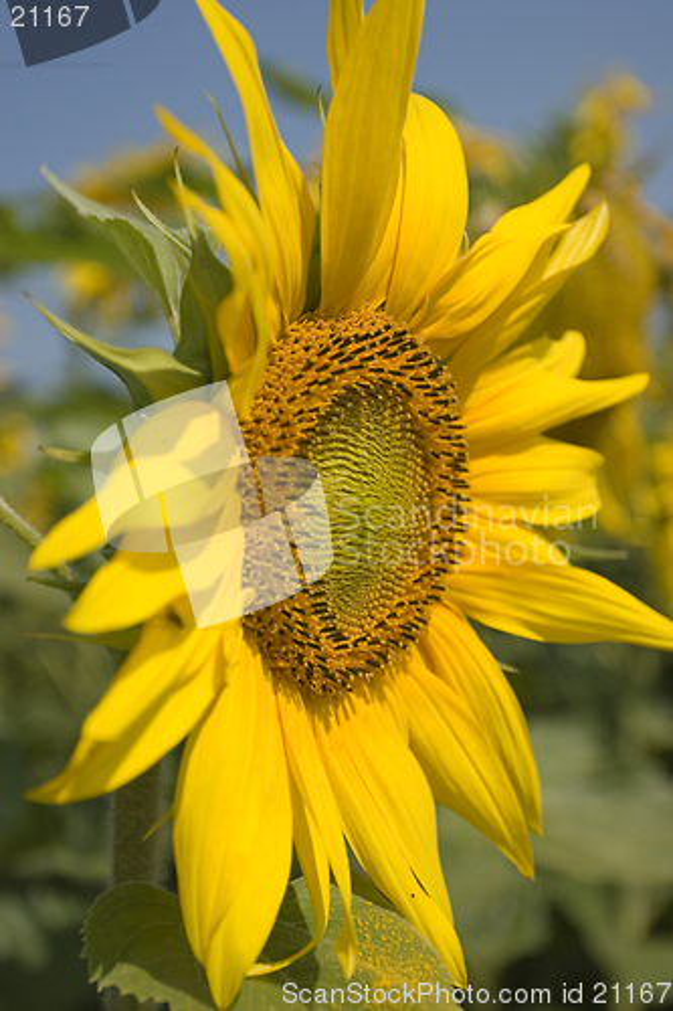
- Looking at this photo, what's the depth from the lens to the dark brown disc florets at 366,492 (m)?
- roughly 0.444 m
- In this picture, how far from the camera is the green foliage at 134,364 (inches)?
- roughly 14.6 in
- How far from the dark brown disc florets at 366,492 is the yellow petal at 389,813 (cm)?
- roughly 9.9 cm
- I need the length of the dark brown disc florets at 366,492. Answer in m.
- roughly 0.119 m
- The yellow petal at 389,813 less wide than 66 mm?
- yes
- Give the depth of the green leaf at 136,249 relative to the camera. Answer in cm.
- roughly 40.8 cm
